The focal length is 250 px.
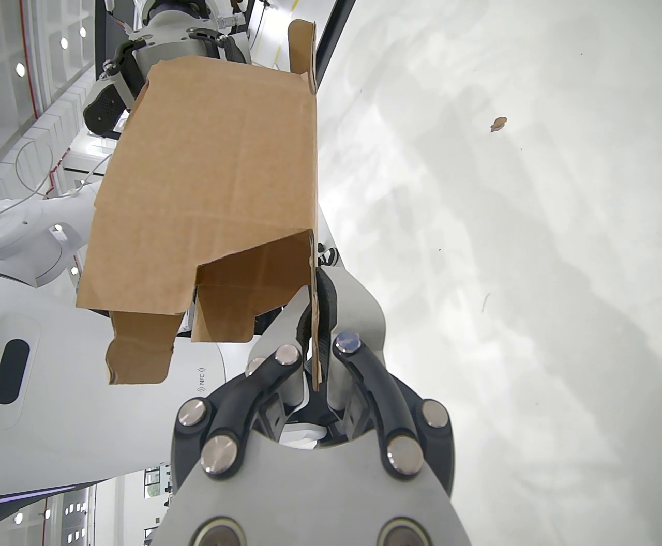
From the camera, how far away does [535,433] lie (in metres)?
0.173

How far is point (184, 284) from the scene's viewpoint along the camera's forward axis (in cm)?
8.8

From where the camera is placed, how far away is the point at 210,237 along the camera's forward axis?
0.093 meters

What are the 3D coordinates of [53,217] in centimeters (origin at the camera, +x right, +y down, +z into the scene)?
(-42.2, -9.8, 38.0)

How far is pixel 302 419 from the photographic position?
0.567 meters

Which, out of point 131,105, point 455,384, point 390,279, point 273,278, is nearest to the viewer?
point 273,278

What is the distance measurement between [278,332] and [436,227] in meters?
0.228

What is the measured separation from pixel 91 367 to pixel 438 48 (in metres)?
0.565

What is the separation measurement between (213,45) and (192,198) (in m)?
0.180

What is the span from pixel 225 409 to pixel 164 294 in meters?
0.046

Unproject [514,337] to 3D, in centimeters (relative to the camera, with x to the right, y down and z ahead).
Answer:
(15.4, 4.8, 19.1)

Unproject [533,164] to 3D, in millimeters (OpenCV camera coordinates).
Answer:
(168, -88, 182)

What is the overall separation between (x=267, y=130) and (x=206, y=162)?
0.104 ft

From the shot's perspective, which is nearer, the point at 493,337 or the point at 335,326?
the point at 335,326

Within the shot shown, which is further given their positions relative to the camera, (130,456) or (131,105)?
(130,456)

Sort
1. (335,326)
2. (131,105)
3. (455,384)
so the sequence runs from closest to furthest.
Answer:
(335,326), (131,105), (455,384)

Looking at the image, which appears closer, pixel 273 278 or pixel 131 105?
pixel 273 278

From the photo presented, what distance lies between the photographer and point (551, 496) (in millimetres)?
159

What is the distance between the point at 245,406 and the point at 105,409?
365mm

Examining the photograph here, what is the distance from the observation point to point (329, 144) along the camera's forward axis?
17.96 inches

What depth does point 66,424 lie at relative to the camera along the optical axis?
0.879ft

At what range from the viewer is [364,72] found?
14.71 inches

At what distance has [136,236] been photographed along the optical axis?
8.9 cm
